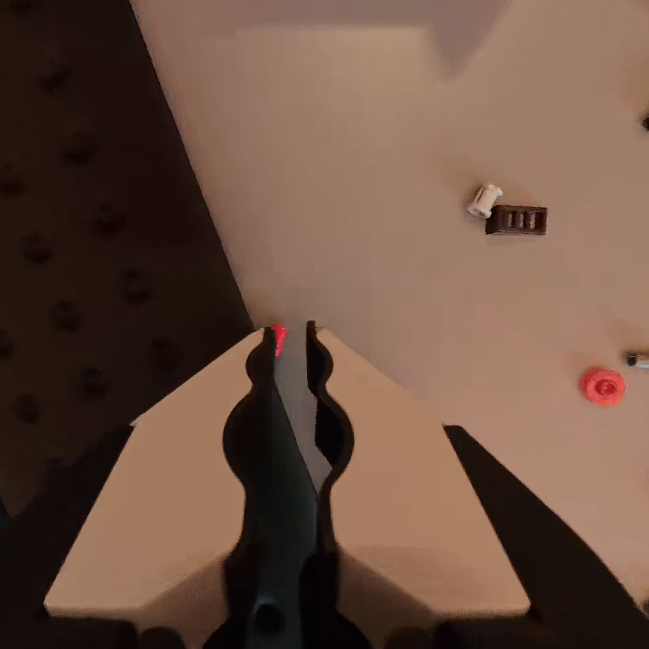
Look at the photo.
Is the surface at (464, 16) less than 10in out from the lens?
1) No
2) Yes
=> 2
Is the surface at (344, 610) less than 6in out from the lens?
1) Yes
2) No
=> 1
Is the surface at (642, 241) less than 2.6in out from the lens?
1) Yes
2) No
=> 2
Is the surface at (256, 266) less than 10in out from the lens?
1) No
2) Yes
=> 2
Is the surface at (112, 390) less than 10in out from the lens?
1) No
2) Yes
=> 2
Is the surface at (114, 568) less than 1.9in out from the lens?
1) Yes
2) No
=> 2
